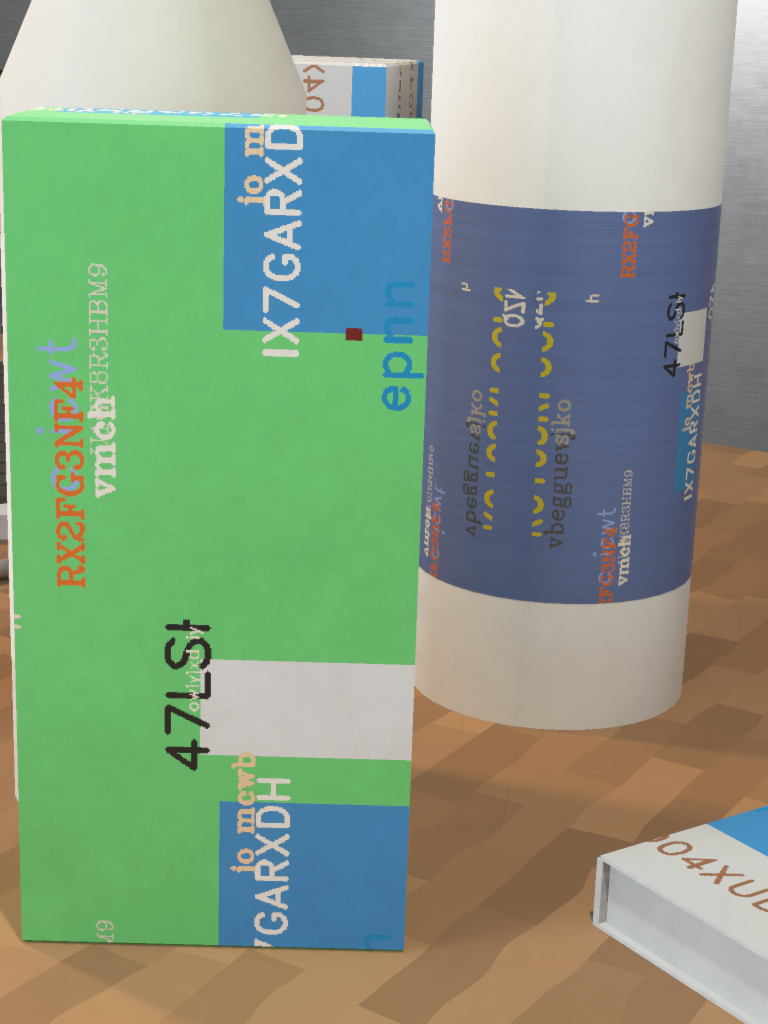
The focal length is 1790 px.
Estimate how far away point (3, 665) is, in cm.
57.6
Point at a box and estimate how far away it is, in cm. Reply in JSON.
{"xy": [215, 520], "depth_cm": 37.9}
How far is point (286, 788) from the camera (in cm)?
39.6
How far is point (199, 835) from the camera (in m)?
0.399
